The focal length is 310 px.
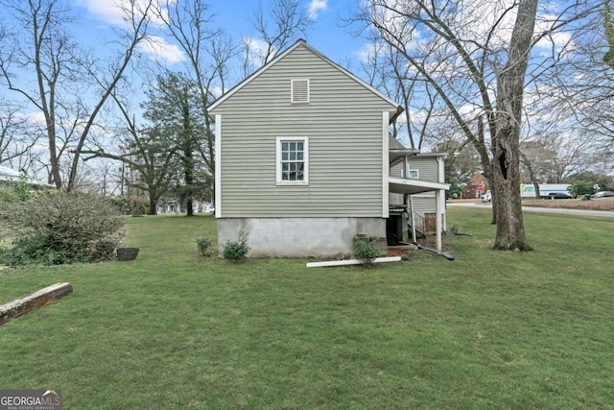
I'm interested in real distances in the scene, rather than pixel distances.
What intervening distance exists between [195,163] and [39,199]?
16412mm

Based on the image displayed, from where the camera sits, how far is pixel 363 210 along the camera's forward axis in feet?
32.5

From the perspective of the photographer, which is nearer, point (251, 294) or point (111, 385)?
point (111, 385)

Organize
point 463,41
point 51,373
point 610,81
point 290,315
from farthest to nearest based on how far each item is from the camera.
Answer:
point 463,41 → point 610,81 → point 290,315 → point 51,373

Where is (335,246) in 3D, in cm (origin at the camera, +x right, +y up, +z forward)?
(90, -131, 995)

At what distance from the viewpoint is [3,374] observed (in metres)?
3.25

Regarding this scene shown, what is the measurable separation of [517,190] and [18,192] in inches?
644

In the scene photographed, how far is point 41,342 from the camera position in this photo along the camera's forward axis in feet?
13.2

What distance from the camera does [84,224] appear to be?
9.36 metres

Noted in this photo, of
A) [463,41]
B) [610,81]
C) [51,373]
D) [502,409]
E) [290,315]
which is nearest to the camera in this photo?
[502,409]

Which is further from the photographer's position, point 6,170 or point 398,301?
point 6,170

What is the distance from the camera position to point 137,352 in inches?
149

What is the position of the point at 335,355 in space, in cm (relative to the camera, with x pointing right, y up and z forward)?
(34, -179, 373)

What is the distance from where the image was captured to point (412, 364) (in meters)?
3.53

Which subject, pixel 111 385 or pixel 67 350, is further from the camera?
pixel 67 350

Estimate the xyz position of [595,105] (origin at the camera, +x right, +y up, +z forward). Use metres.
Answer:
(5.80, 2.01, 6.31)

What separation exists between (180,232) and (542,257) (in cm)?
1568

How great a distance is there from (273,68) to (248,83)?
0.93 meters

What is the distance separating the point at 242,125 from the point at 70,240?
6196 millimetres

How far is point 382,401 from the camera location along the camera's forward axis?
113 inches

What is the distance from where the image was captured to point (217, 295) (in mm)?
6191

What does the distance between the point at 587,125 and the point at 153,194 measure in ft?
87.9

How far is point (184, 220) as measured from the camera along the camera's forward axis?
2327 cm
